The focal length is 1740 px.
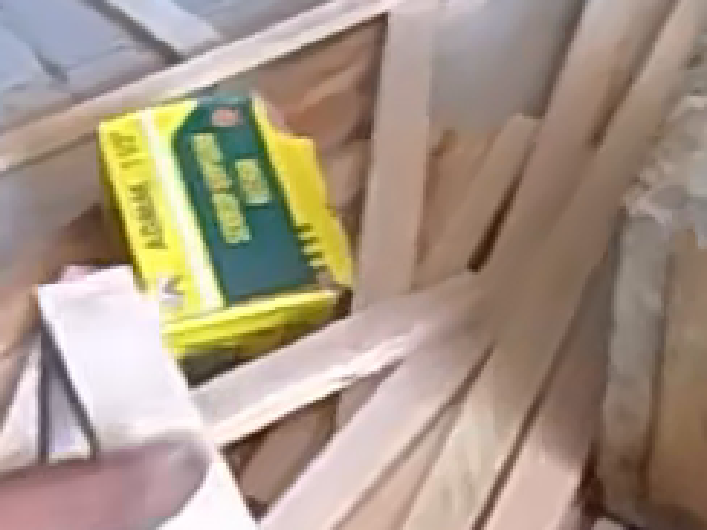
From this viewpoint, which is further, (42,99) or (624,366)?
(42,99)

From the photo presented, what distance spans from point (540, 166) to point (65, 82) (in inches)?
10.96

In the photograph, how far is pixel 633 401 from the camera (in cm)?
65.0

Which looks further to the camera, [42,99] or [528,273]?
[42,99]

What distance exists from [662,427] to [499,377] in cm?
10.1

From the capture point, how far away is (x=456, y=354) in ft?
2.440

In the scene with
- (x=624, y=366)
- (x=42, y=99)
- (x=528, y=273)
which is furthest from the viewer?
(x=42, y=99)

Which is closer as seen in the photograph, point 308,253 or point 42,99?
point 308,253

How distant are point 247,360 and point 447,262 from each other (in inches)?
4.25

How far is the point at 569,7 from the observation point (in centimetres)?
98.3

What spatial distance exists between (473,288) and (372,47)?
0.720 ft

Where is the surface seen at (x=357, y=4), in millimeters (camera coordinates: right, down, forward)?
(2, -140, 939)

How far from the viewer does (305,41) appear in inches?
36.92

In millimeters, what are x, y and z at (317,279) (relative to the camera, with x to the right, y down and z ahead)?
(-15, 6, 773)

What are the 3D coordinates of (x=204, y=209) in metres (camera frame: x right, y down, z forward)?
(-0.065, -0.025, 0.787)

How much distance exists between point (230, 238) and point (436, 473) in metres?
0.153

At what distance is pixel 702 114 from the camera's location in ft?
2.050

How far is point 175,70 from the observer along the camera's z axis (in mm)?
939

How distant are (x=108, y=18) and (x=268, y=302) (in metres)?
0.290

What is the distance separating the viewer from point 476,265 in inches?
30.62

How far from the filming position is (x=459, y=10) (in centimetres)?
97.4

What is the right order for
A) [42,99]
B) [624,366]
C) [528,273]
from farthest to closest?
1. [42,99]
2. [528,273]
3. [624,366]

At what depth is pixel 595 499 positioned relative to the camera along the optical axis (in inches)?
27.89
